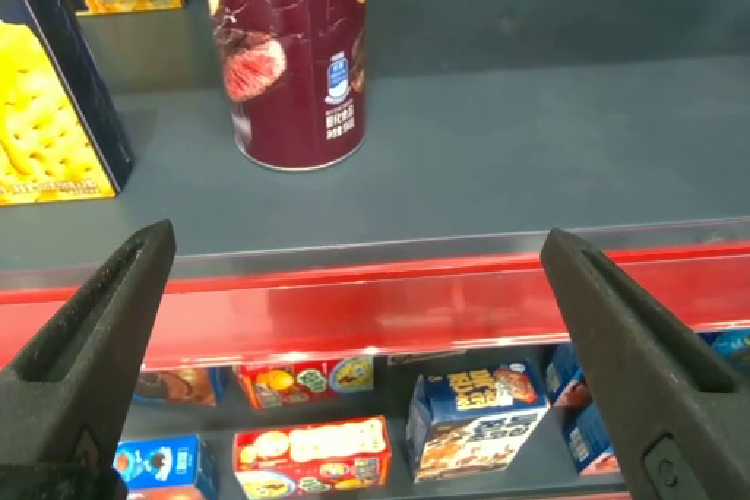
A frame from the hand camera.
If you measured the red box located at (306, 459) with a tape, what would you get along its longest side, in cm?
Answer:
Around 15.0 cm, longest side.
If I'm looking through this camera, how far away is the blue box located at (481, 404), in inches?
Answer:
Depth: 16.4 in.
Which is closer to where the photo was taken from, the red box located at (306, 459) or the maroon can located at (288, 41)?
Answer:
The closer one is the maroon can.
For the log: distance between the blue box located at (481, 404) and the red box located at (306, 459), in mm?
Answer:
My estimate is 170 mm.
